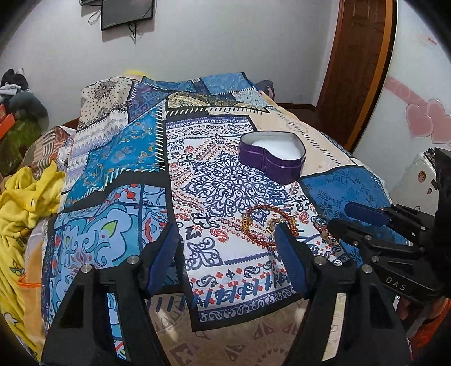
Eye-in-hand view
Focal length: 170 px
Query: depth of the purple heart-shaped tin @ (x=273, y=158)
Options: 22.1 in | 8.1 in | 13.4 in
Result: 8.1 in
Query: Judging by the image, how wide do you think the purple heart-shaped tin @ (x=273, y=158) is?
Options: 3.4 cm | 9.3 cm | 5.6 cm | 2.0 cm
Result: 9.3 cm
